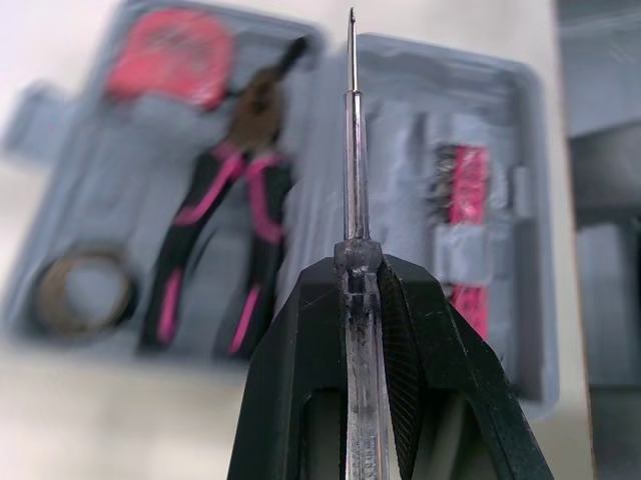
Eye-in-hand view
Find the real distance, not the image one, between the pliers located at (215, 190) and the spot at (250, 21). They're about 0.106 metres apart.
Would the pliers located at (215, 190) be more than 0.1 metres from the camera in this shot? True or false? true
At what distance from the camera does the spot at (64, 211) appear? It's 0.189 metres away.
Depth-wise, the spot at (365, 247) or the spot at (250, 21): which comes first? The spot at (365, 247), I think.
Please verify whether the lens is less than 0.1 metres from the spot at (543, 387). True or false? false
